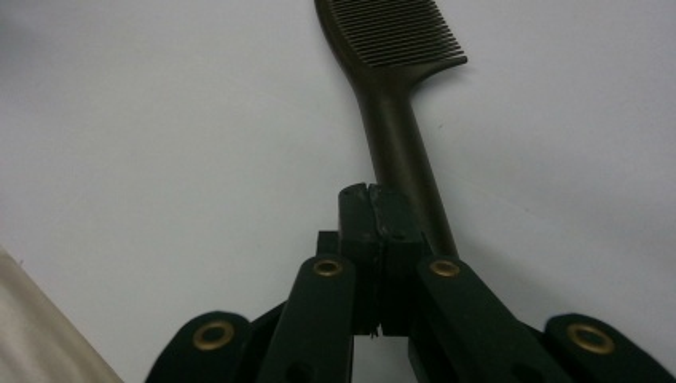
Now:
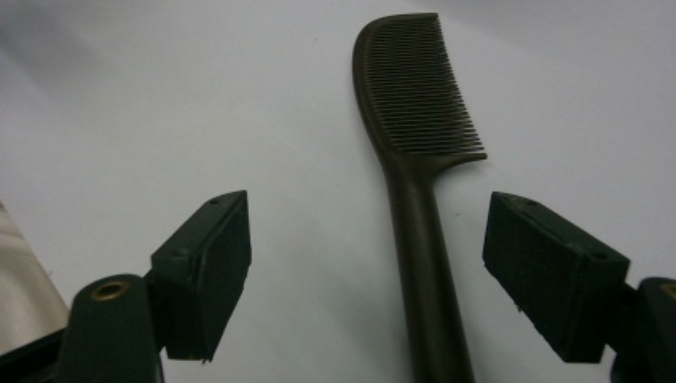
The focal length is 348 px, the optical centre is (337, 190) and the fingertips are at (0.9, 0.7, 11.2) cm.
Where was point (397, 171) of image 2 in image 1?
[368, 85]
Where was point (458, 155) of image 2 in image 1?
[435, 62]
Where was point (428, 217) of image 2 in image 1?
[407, 129]
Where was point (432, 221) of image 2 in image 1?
[412, 132]
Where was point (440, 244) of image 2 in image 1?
[420, 154]
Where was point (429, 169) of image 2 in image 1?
[404, 81]
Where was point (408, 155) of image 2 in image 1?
[380, 69]
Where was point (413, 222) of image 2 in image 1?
[391, 136]
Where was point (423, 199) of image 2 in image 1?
[397, 109]
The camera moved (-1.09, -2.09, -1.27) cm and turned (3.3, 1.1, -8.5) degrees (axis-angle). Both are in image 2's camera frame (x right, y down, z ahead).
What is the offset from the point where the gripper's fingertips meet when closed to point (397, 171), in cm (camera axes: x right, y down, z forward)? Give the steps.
In image 1: (368, 85)
Lens distortion: small
Without the rotation = (368, 85) rotated by (-3.3, -1.1, 8.5) degrees = (374, 112)
Parallax in y = 112 - 171 = -59 px
Pixels from centre = 112 - 190 = -78 px
Depth = (focal length × move down - pixels from centre × move ahead) / parallax = (348 × (-2.09) - (-78) × (-1.27)) / (-59) = (-727.32 - 99.06) / (-59) = -826.38 / (-59) = 14.0 cm
Right of the camera = (x - centre x) × depth / focal length = (397 - 337) × 14.0 / 348 = 2.4 cm
Down from the camera = (y - centre y) × depth / focal length = (171 - 190) × 14.0 / 348 = -0.8 cm
Offset = (right, down, depth) - fingertips = (2.4, -0.8, 14.0) - (0.9, 0.7, 11.2) = (1.5, -1.5, 2.8) cm
Between the fingers? no
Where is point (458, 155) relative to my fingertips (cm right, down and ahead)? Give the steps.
In image 1: (435, 62)
Lens distortion: small
Without the rotation = (435, 62) rotated by (-3.3, -1.1, 8.5) degrees = (442, 100)
Parallax in y = 100 - 155 = -55 px
Pixels from centre = 100 - 190 = -90 px
Depth = (focal length × move down - pixels from centre × move ahead) / parallax = (348 × (-2.09) - (-90) × (-1.27)) / (-55) = (-727.32 - 114.3) / (-55) = -841.62 / (-55) = 15.3 cm
Right of the camera = (x - centre x) × depth / focal length = (458 - 337) × 15.3 / 348 = 5.3 cm
Down from the camera = (y - centre y) × depth / focal length = (155 - 190) × 15.3 / 348 = -1.5 cm
Offset = (right, down, depth) - fingertips = (5.3, -1.5, 15.3) - (0.9, 0.7, 11.2) = (4.4, -2.2, 4.1) cm
Between the fingers? no
